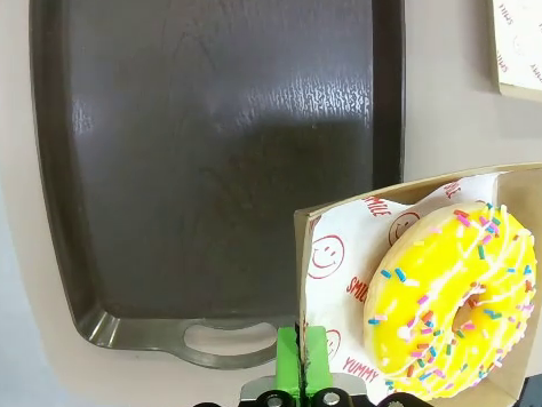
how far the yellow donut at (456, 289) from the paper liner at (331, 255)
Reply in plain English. I'd say 5.4 cm.
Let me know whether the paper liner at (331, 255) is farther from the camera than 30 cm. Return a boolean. false
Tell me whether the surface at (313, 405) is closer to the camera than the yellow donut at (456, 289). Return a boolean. true
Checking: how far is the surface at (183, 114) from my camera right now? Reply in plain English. Roughly 31.3 cm.
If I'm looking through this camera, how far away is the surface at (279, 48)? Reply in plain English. Its depth is about 29.8 cm.
